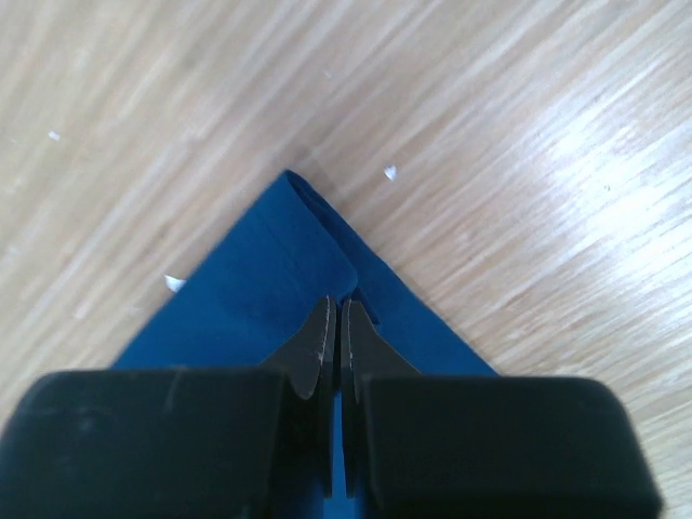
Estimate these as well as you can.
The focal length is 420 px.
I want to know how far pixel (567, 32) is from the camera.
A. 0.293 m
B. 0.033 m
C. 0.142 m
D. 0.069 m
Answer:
C
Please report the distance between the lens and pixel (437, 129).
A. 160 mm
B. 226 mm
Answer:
A
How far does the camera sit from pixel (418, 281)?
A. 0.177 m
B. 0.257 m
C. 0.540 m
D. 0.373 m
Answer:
A
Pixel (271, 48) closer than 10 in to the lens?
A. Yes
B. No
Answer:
A
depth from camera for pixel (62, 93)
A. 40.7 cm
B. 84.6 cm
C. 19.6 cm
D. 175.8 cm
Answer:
C
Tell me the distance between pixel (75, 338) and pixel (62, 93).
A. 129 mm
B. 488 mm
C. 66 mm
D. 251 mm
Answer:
A
